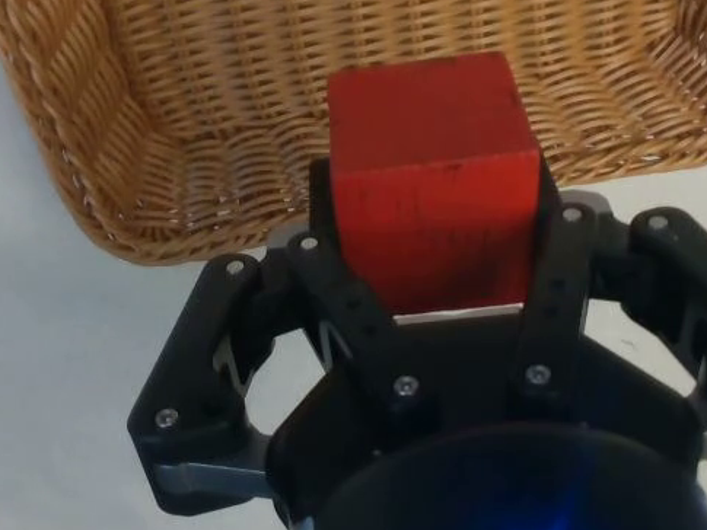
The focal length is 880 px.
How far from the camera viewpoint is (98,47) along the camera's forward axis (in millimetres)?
361

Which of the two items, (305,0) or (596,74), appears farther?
(596,74)

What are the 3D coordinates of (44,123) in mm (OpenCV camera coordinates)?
(-116, -53, 334)

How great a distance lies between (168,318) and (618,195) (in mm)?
246

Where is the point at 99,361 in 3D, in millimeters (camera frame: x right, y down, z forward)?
(-142, 54, 490)

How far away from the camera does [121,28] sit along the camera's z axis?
368 mm

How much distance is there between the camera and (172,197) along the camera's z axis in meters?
0.384

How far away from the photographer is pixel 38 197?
1.392ft

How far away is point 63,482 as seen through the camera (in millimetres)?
543

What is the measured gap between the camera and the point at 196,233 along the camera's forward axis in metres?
0.372

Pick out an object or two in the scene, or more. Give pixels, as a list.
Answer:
- cube (435, 176)

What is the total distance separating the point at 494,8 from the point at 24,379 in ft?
1.038

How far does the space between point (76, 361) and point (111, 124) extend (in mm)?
171

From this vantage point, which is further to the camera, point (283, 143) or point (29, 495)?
point (29, 495)

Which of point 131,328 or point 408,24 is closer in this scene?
point 408,24

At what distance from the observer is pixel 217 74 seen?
1.264ft

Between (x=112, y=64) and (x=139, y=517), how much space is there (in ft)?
1.057

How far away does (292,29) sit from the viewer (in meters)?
0.379
